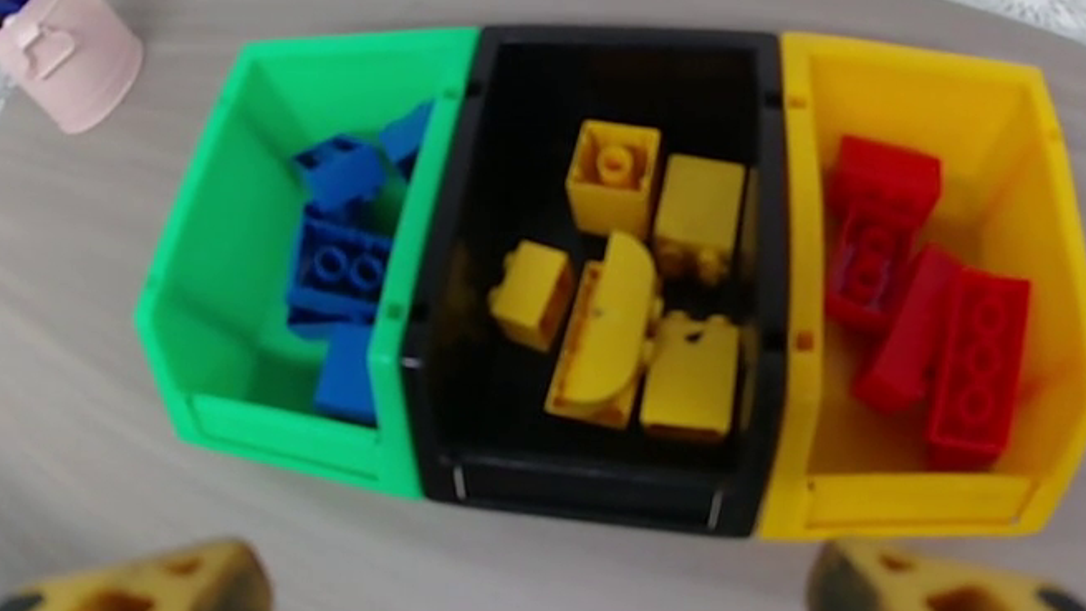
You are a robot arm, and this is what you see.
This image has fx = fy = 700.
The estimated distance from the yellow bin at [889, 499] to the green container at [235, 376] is 11.2in.
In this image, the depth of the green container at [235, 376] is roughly 11.9in.
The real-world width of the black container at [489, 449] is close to 4.6in.
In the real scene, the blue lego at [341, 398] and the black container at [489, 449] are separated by 2.7in, point to point.
